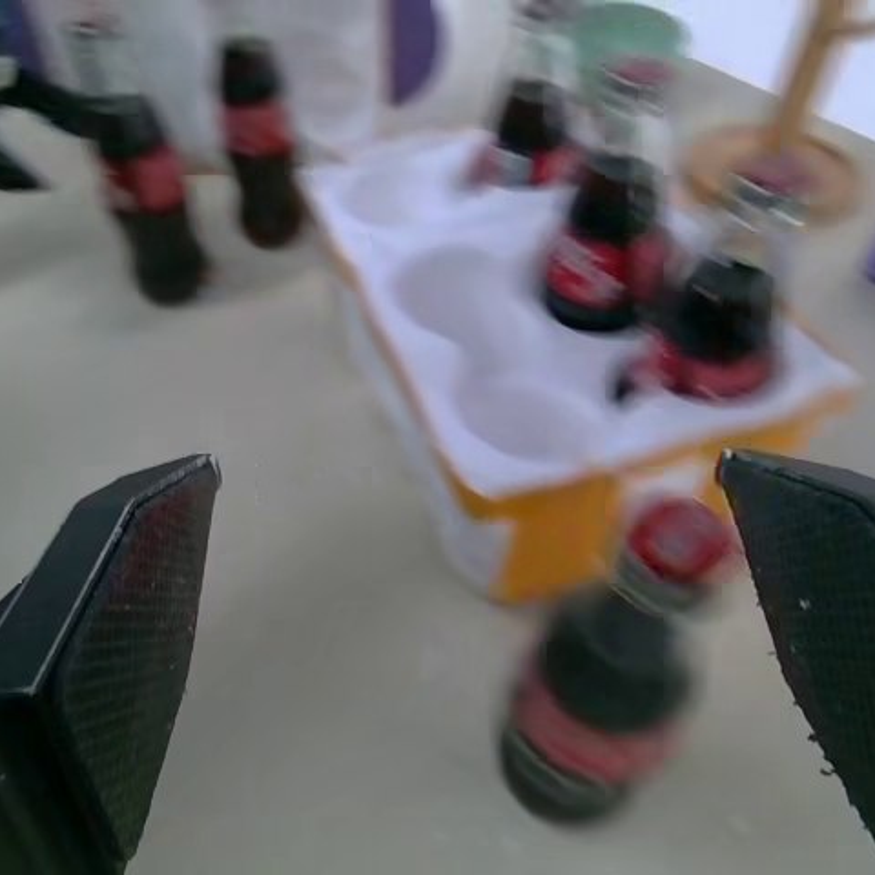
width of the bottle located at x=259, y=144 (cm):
4.3
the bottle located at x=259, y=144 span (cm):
14.2
